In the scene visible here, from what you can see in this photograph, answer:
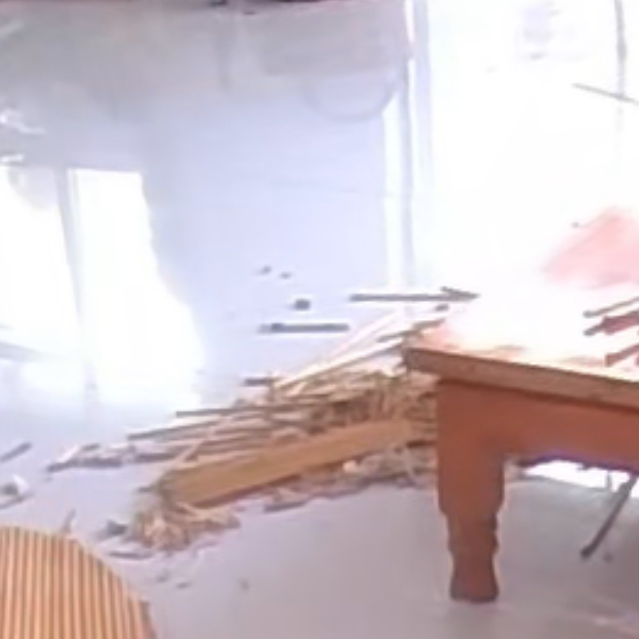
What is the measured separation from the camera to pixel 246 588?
125.4 centimetres

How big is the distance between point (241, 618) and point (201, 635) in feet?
0.120

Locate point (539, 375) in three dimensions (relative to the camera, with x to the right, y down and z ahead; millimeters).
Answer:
(160, 41, 1090)

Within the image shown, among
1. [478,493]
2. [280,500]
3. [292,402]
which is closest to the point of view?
[478,493]

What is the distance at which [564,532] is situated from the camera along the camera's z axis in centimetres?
143.3

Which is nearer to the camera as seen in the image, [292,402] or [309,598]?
[309,598]

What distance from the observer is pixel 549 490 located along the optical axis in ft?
4.668

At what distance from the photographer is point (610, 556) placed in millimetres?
1262

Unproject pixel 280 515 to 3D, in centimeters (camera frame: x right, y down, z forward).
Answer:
(-3.7, 18.3, 138.1)

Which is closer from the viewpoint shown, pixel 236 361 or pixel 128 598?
pixel 128 598

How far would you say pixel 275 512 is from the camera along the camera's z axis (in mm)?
1382

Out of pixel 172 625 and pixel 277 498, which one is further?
pixel 277 498

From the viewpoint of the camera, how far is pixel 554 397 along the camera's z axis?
1094mm

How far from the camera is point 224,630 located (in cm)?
121.3

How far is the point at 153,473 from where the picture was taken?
147.5 centimetres

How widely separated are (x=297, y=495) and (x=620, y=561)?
0.316 meters

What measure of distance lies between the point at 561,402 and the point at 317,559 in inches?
12.23

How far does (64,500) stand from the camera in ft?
4.725

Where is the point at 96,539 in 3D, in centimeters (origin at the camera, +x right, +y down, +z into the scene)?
(-20.5, 20.3, 135.4)

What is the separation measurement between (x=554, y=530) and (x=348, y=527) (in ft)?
0.710

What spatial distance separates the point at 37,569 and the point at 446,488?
369 millimetres

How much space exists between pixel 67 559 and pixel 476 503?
0.371 metres

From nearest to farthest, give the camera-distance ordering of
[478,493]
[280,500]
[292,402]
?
1. [478,493]
2. [280,500]
3. [292,402]
